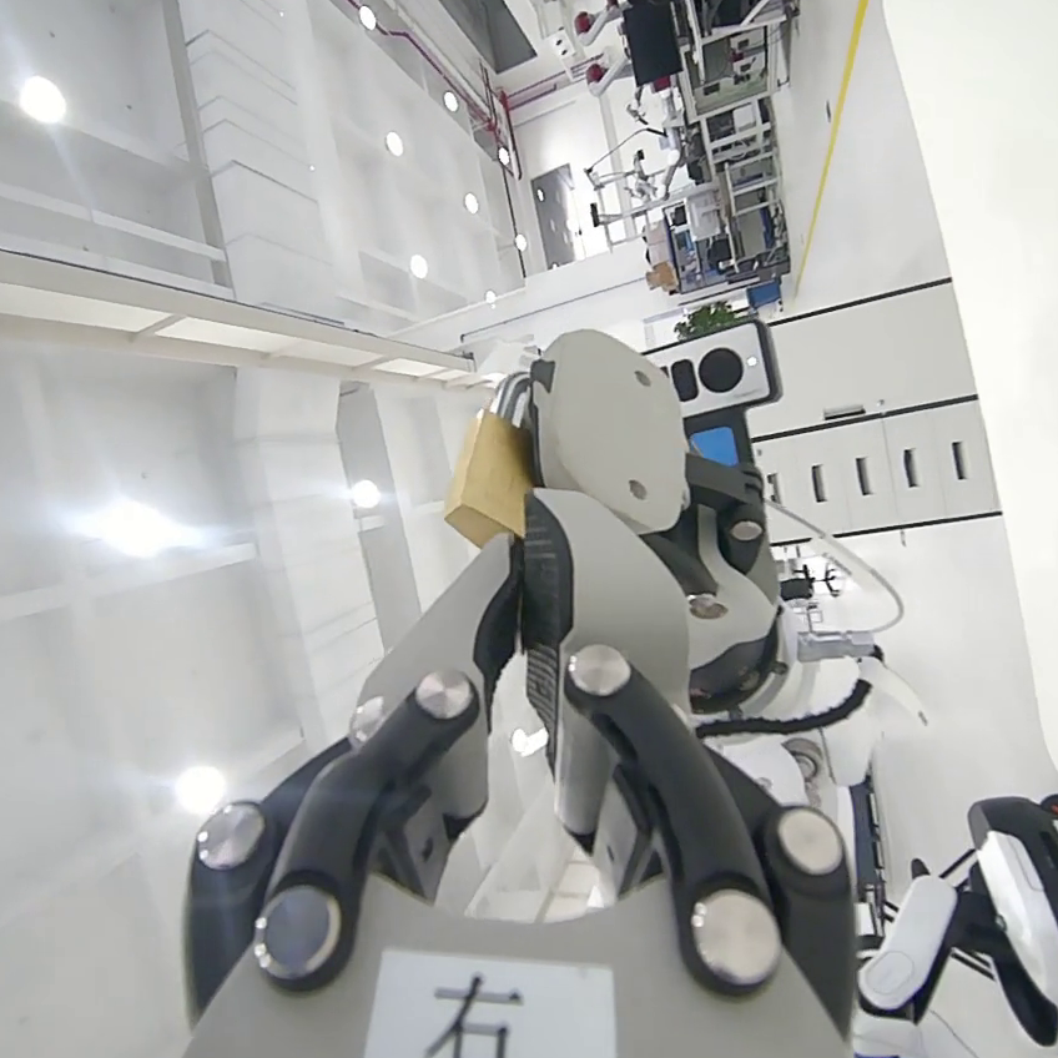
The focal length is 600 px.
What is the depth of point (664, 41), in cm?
340.1
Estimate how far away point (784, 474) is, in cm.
192.9
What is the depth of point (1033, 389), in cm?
35.0
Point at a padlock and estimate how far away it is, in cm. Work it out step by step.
Position in the image: (490, 482)
Edges: (462, 450), (531, 466)
Apparent size = sqrt((531 - 462)^2 + (466 - 450)^2) = 71 px
Actual size ≈ 1.8 cm
Depth = focal length * actual size / apparent size = 600 * 1.8 / 71 = 15.2 cm
